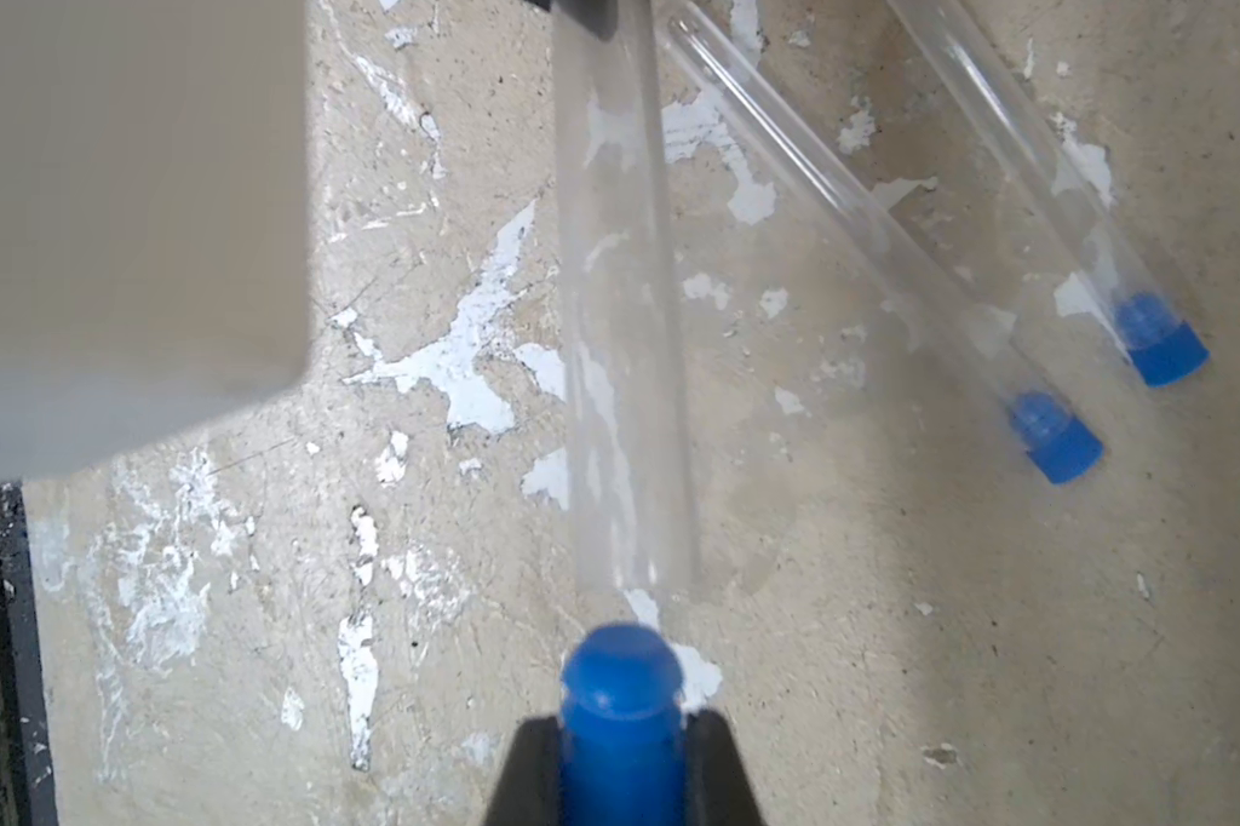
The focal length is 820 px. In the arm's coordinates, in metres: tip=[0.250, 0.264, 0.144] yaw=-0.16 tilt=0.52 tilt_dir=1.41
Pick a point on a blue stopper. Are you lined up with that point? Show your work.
Blue stopper: at (620, 820)
Spot straight below the gripper: (612, 769)
Error right in the image ≈ 0.001 m
Error up in the image ≈ 0.001 m
Image right, in the arm's axes = (cos(yaw), sin(yaw)) = (cos(-0.16), sin(-0.16)) = (0.987, -0.159)
Image up, in the arm's axes = (-sin(yaw), cos(yaw)) = (0.159, 0.987)
Move = error right · image right + error up · image up = 0.001 · (0.987, -0.159) + 0.001 · (0.159, 0.987) = (0.001, 0.001) m
New position = tip + move = (0.250, 0.264) + (0.001, 0.001) = (0.251, 0.265) m
Distance to move = √(0.001² + 0.001²) = 0.001 m
Lined up (within 0.02 m)? 0.001 < 0.02, so yes
